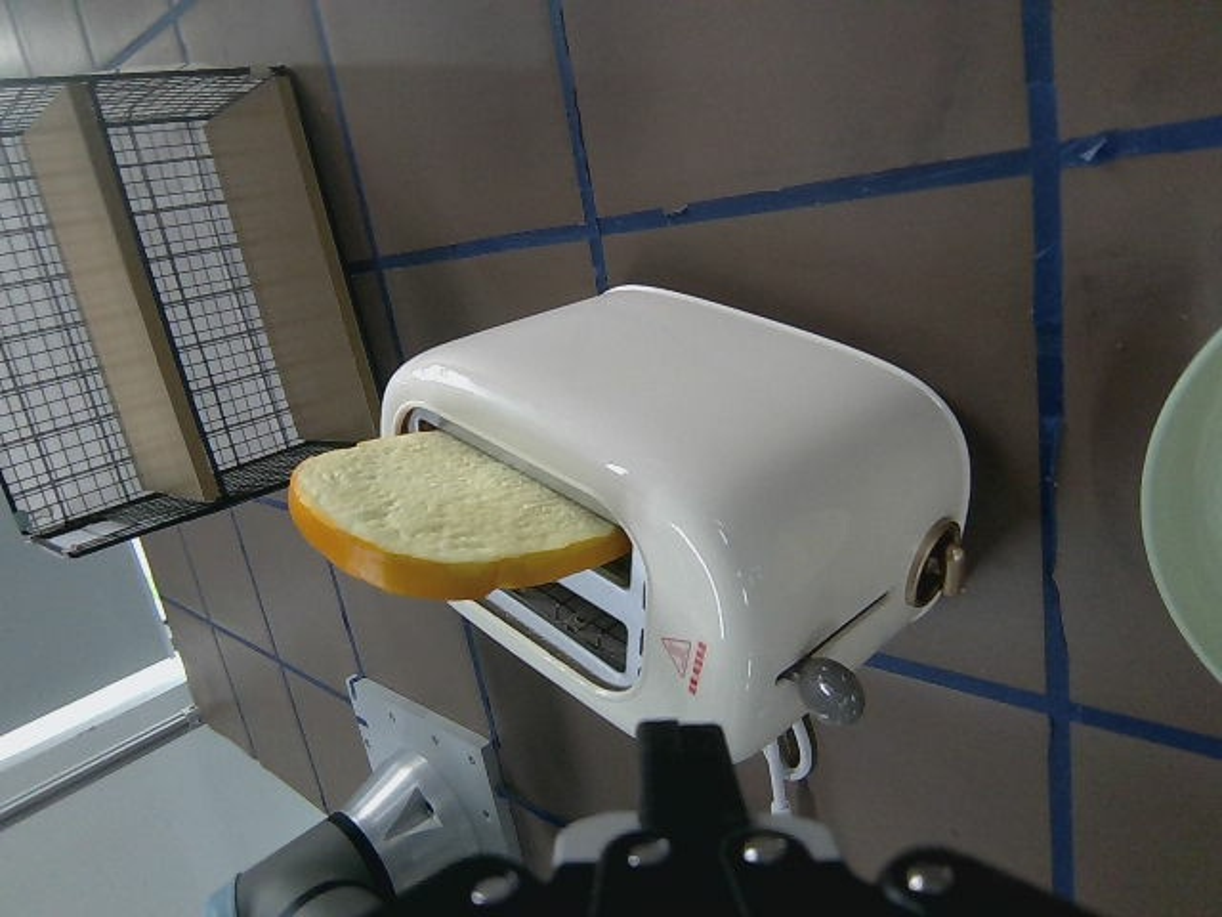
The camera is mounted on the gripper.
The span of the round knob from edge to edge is 0.8 inches.
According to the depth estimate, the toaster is 12.0 inches from the camera.
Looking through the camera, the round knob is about 11.9 inches away.
